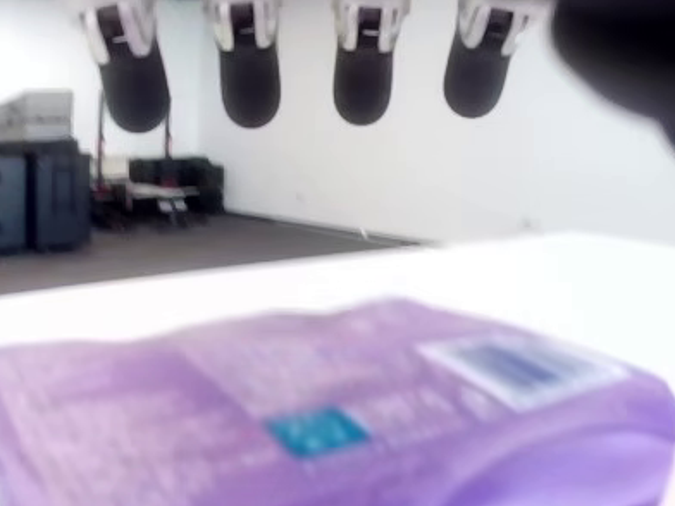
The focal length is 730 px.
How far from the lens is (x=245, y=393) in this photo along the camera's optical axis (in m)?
0.101

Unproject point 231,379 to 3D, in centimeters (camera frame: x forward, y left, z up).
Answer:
(10.5, 1.6, -1.9)

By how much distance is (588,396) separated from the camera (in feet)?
0.378

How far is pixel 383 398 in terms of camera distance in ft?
0.338

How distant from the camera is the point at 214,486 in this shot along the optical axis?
0.257ft

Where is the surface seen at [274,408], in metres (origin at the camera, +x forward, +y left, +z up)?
(0.097, 0.009, -0.021)

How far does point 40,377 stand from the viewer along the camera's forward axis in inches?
4.17

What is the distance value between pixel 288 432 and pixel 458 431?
0.024m

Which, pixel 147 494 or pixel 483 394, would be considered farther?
pixel 483 394

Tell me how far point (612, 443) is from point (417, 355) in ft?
0.120

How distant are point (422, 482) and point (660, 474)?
5.9 centimetres

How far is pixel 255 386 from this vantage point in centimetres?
10.4

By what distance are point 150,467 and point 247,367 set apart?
32 mm

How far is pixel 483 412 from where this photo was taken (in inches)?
4.09

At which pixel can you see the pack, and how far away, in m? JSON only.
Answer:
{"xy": [315, 482], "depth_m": 0.083}

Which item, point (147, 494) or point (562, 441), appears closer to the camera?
point (147, 494)

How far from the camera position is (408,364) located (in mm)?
116
